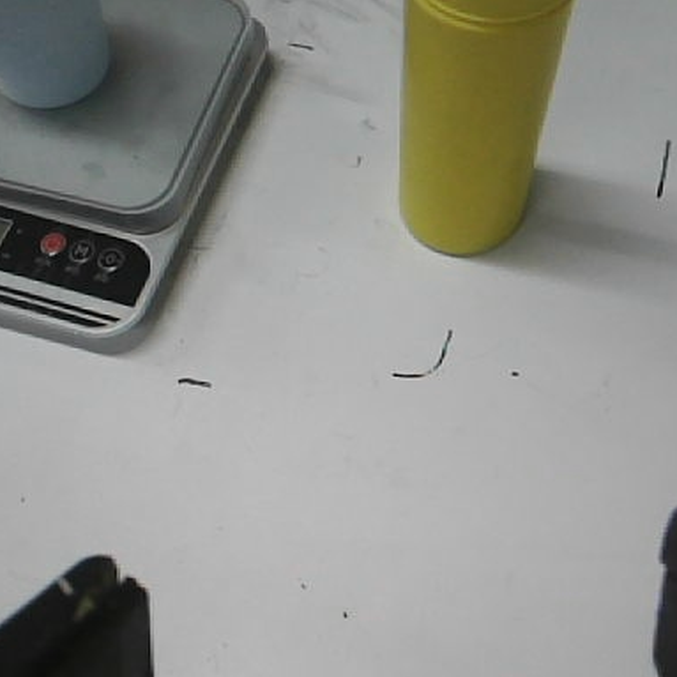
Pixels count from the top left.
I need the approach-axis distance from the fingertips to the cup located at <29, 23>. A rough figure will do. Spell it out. thirty centimetres
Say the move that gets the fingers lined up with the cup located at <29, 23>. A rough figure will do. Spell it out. left by fifteen centimetres, up by eight centimetres
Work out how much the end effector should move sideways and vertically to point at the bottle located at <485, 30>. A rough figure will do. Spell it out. right by three centimetres, up by eight centimetres
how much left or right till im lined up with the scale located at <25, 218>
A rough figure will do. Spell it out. left by seventeen centimetres
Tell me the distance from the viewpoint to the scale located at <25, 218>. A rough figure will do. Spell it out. forty-one centimetres
